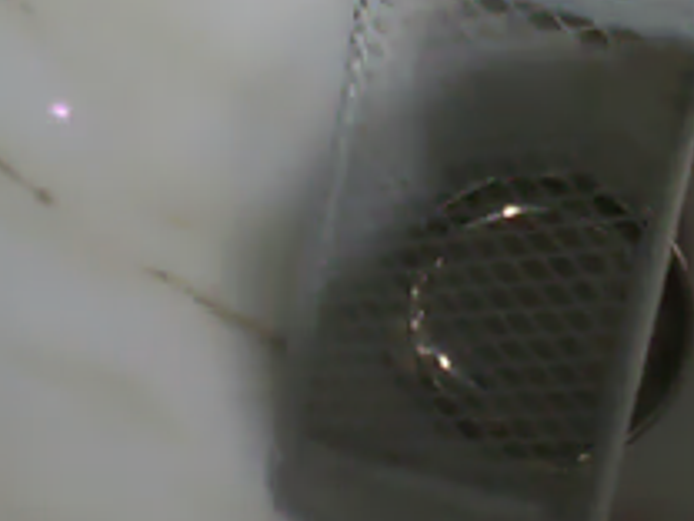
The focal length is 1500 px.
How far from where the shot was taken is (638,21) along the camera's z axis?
0.919 ft

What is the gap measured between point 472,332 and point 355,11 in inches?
2.69

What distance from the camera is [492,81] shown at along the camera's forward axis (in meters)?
0.290

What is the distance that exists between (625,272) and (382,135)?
2.18 inches

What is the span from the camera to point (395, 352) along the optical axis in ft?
1.018

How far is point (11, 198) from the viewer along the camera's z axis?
317mm

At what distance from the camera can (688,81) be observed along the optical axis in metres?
0.282

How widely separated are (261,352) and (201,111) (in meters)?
0.051

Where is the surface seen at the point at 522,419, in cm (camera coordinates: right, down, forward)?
(3.6, 3.2, 30.9)

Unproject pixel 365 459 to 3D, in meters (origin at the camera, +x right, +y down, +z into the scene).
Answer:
(0.004, 0.041, 0.318)

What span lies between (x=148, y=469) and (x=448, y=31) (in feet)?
0.371

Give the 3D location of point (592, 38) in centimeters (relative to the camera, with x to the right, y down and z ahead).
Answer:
(4.6, -4.2, 28.3)

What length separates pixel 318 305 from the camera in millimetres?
310

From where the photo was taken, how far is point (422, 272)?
11.97 inches

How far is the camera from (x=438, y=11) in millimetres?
288

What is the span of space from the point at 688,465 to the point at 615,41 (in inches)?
3.48

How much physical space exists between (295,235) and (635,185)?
0.069 m

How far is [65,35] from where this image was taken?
0.304m
